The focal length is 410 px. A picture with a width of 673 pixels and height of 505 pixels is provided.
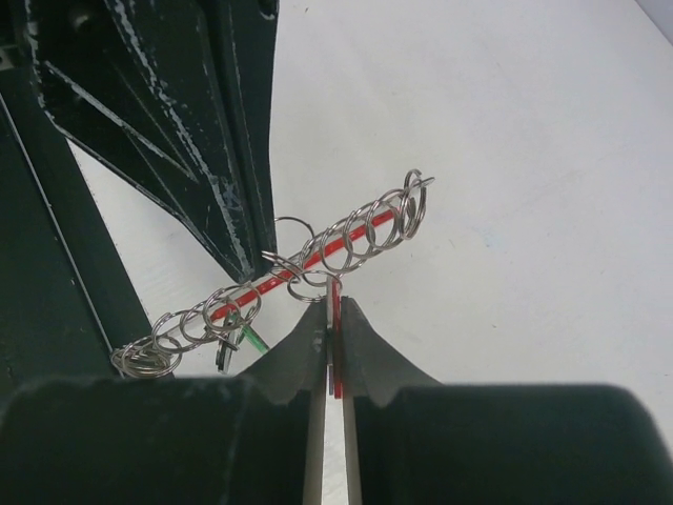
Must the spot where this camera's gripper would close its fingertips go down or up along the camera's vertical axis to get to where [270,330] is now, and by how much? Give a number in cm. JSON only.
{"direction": "down", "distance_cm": 4.2}

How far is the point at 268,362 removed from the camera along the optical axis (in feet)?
0.289

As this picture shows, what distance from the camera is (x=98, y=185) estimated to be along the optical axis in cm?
34.5

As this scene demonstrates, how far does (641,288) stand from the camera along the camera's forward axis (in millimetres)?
413

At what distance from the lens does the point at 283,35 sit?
430 millimetres

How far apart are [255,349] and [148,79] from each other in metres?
0.267

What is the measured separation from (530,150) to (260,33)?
41.3 cm

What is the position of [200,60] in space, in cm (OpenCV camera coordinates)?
(-3.1, -4.4, 9.1)

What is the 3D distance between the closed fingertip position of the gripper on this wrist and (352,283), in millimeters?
212

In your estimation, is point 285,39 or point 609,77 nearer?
point 285,39

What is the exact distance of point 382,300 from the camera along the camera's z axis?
36.1 centimetres

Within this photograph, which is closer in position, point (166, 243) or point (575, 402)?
point (575, 402)

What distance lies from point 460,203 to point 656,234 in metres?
0.226

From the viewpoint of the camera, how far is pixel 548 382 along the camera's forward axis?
0.365 metres

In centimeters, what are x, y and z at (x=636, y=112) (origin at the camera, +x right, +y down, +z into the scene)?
(35.8, -17.5, 48.7)

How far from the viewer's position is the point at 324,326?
11.7cm

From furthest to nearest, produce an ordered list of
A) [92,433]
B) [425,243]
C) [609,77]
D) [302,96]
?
1. [609,77]
2. [302,96]
3. [425,243]
4. [92,433]

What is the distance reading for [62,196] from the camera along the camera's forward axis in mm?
338

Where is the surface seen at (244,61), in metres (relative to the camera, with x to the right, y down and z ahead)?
(-0.023, -0.048, 0.100)

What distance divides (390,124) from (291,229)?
6.10 inches

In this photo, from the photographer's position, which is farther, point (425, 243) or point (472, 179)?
point (472, 179)

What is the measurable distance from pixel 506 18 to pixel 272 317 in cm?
45.5

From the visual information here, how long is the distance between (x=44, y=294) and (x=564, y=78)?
0.574m

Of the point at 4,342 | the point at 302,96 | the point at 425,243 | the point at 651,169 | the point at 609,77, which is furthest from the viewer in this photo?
the point at 609,77

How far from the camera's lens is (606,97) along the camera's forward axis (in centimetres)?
48.4

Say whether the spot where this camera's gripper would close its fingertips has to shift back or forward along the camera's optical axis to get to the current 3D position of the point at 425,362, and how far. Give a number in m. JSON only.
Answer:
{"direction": "forward", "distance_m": 0.202}

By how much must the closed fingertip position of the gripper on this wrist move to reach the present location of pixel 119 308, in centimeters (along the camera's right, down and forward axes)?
(-17.0, 2.2, 17.0)
